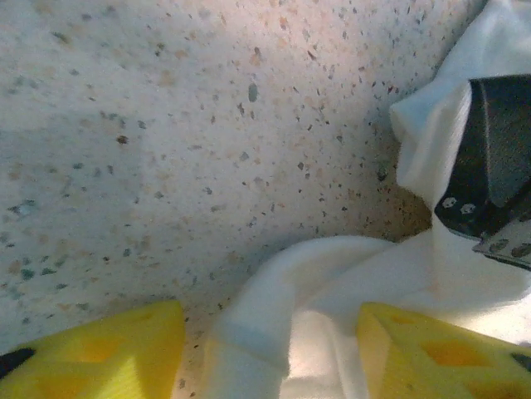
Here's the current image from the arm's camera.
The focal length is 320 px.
Under 30 millimeters from my fingertips to the white fabric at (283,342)?
Options: Yes | No
Answer: Yes
